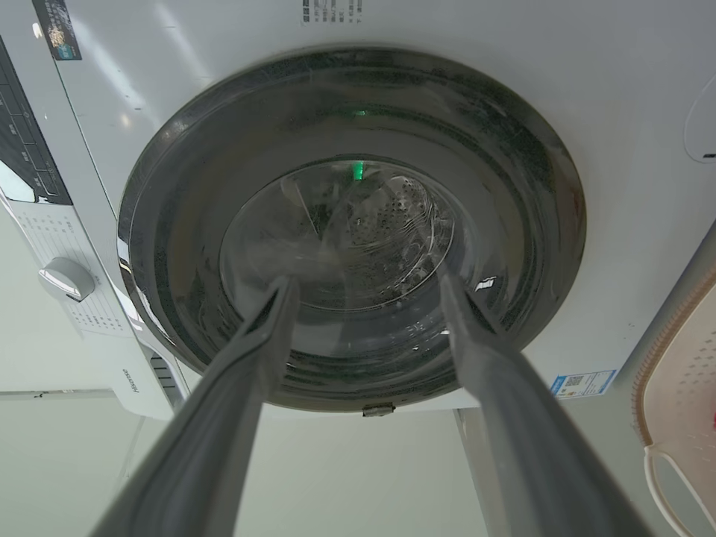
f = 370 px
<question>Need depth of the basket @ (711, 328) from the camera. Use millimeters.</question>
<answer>Roughly 376 mm from the viewpoint.</answer>
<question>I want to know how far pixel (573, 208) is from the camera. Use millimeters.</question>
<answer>It's roughly 356 mm from the lens.</answer>
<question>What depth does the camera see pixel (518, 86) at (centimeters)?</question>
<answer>Its depth is about 32.1 cm.</answer>
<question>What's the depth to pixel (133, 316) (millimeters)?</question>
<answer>About 476 mm from the camera.</answer>
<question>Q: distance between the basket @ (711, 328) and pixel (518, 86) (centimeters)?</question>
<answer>roughly 33.0 cm</answer>
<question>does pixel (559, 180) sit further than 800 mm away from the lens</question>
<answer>no</answer>
